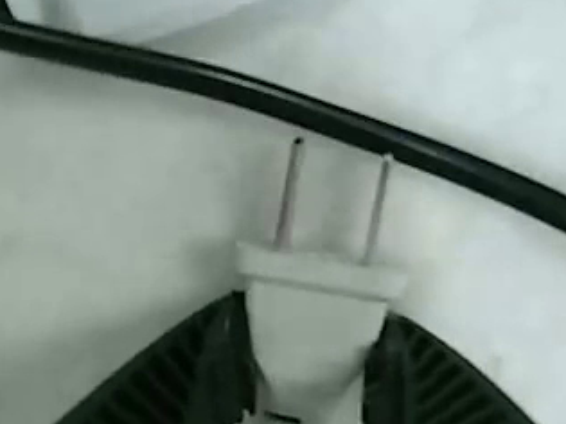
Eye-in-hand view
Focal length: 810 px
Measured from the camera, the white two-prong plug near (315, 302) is 12 cm away.
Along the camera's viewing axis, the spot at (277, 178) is 13 cm out.
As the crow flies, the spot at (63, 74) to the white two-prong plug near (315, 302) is 5 cm.
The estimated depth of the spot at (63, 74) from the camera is 13 cm.
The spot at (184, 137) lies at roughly 13 cm from the camera.
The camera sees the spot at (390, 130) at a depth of 12 cm.
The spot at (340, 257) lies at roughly 13 cm from the camera.
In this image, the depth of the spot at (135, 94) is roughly 13 cm.
